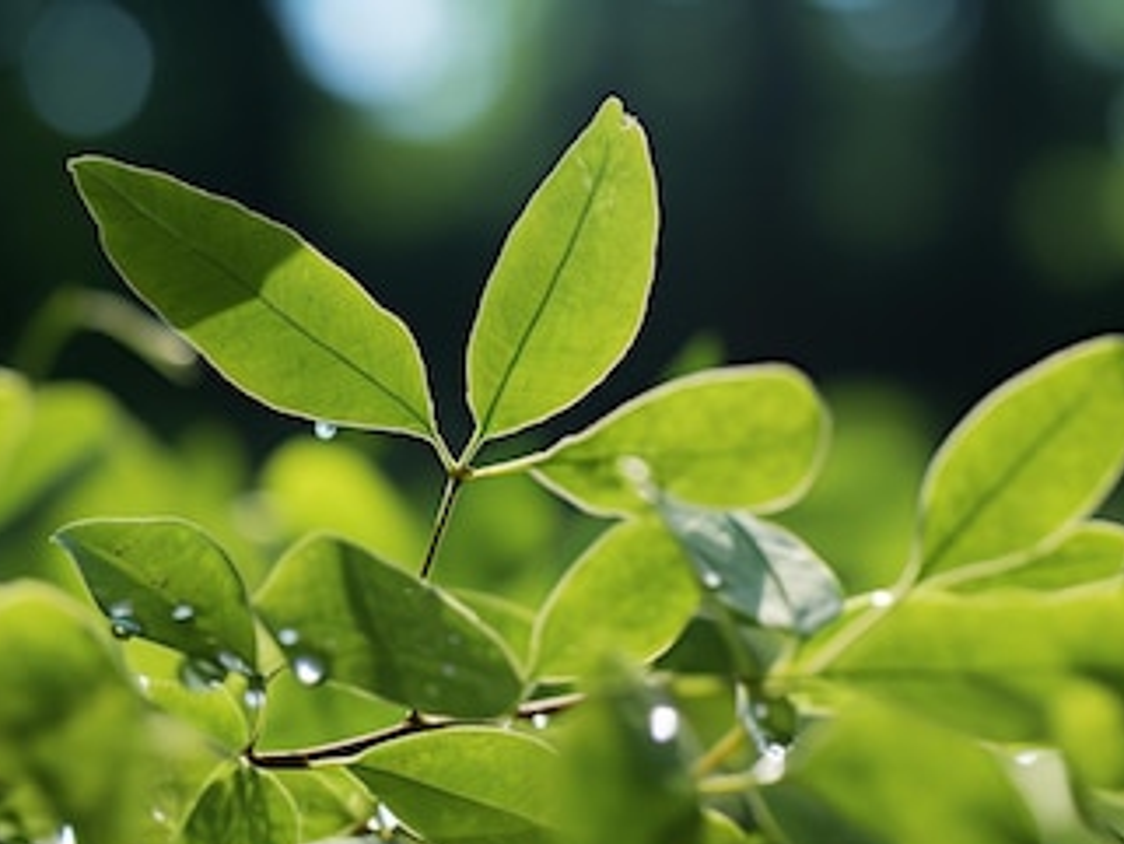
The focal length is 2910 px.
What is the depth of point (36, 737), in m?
0.282
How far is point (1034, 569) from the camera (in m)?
0.344
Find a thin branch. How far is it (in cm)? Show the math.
Location: (397, 733)
Opposite edges: (253, 765), (583, 698)
Apparent size = sqrt((583 - 253)**2 + (765 - 698)**2) = 337 px
True size ~ 3.8 cm
Depth = focal length * true size / apparent size = 2910 * 3.8 / 337 = 32.8 cm
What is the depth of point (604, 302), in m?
0.327
